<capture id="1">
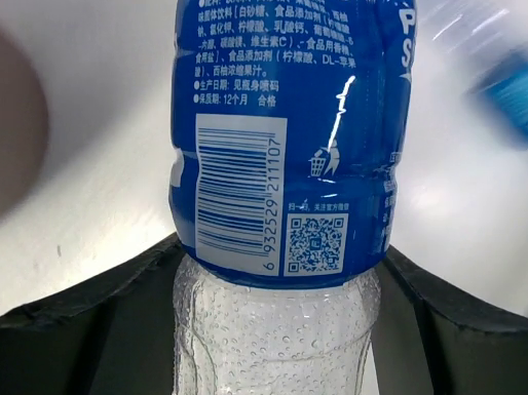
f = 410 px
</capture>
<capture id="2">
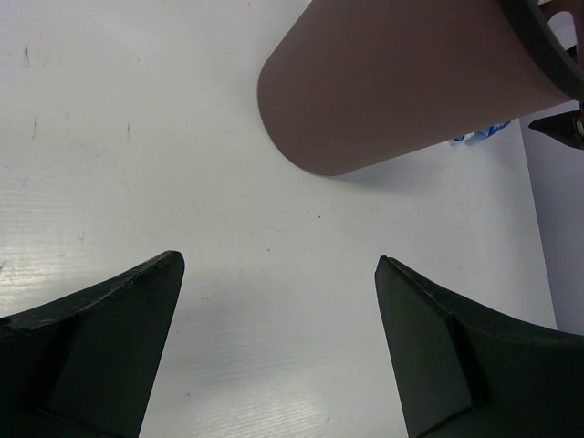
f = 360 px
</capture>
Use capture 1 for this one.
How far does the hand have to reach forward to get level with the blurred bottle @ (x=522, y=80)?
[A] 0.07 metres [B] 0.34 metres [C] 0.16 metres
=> C
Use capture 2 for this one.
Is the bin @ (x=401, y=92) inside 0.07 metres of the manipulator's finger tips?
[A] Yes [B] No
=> B
